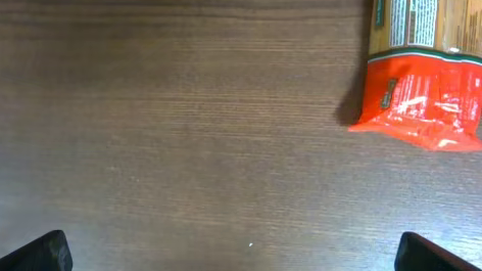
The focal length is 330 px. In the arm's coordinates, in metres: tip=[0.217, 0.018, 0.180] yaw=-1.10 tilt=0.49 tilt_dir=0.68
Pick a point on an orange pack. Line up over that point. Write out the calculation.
Orange pack: pixel (431, 21)
Spot straight below the gripper: (259, 179)
Offset right in the image ≈ 0.125 m
Offset up in the image ≈ 0.118 m
Image right, in the arm's axes = (cos(yaw), sin(yaw)) = (cos(-1.10), sin(-1.10)) = (0.454, -0.891)
Image up, in the arm's axes = (-sin(yaw), cos(yaw)) = (0.891, 0.454)
Move = offset right · image right + offset up · image up = 0.125 · (0.454, -0.891) + 0.118 · (0.891, 0.454) = (0.162, -0.058) m
Goal = tip + move = (0.217, 0.018) + (0.162, -0.058) = (0.379, -0.040) m
Distance to move = √(0.162² + (-0.058)²) = 0.172 m
Lined up before the move (within 0.02 m)? 0.172 ≥ 0.02, so no
